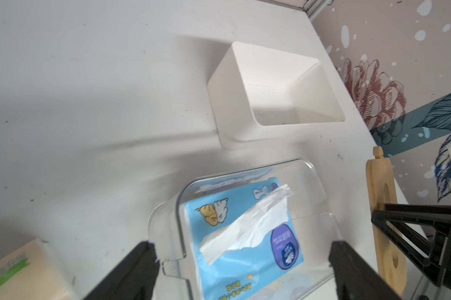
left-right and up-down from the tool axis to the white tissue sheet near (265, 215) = Right: 0.022 meters; down: 0.107 meters.
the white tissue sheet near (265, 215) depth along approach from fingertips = 0.114 meters.
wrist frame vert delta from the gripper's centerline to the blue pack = Down: 0.142 meters.
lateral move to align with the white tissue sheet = Right: 0.022 meters.
